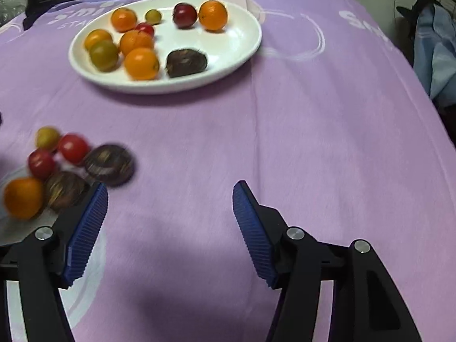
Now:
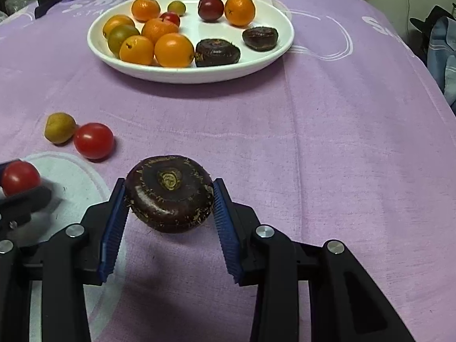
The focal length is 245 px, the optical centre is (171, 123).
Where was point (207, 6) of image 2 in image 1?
[181, 14]
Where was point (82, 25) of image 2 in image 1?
[66, 38]
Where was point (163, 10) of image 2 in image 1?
[139, 20]
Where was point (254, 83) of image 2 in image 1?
[221, 89]
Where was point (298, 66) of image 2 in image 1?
[265, 68]
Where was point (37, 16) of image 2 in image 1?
[25, 27]
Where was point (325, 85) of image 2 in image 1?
[290, 87]
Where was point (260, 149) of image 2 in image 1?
[221, 152]
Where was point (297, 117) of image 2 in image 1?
[259, 121]
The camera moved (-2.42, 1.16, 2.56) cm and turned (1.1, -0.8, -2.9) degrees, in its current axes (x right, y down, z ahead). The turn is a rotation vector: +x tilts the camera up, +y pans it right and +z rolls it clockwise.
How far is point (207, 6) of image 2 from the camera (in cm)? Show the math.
In image 1: (181, 14)
Lens distortion: too large to triangulate
Estimated depth ≈ 31.1 cm
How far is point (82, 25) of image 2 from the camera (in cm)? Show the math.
In image 1: (66, 38)
Lens distortion: too large to triangulate
Estimated depth ≈ 37.3 cm
